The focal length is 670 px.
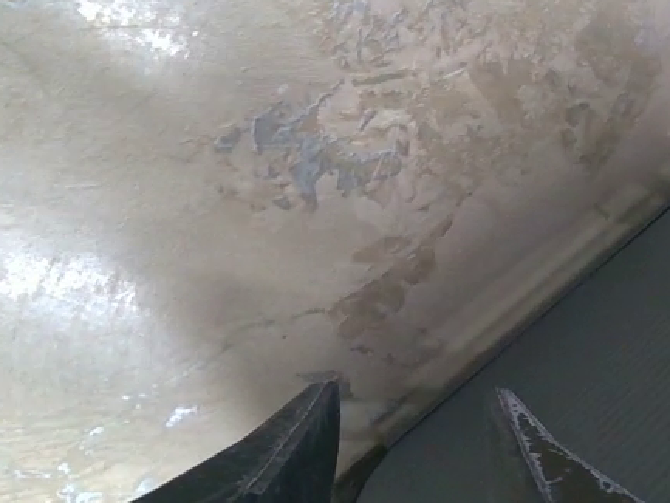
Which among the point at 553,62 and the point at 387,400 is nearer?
the point at 553,62

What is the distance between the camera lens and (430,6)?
0.255 metres

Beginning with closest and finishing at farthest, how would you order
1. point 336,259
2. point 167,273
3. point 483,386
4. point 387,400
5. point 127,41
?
point 127,41
point 167,273
point 336,259
point 483,386
point 387,400

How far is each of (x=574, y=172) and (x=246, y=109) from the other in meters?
0.180

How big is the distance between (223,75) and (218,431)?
153 mm

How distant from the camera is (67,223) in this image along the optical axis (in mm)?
231

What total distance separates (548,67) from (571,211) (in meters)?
0.086

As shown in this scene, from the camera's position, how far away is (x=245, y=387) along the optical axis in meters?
0.296

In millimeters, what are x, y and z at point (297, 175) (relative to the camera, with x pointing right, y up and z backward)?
(-13, 28, -261)

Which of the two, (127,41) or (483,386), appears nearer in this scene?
(127,41)

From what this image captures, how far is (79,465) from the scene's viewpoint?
275 millimetres

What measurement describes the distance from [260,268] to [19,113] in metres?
0.099

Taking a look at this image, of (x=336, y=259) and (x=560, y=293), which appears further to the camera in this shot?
(x=560, y=293)

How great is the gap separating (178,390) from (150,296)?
0.047 metres

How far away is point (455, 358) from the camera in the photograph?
0.356m

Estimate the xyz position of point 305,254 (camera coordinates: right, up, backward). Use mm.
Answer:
(-11, -2, -279)

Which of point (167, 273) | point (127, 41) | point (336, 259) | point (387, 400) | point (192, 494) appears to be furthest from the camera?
point (387, 400)

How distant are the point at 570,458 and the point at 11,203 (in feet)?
0.618

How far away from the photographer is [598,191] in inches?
13.82

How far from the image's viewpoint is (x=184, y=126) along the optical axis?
0.767 ft

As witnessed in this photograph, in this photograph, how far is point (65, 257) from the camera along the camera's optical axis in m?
0.236

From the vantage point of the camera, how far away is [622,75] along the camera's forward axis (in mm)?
319

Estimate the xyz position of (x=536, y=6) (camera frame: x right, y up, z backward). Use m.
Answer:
(0.085, 0.103, -0.277)
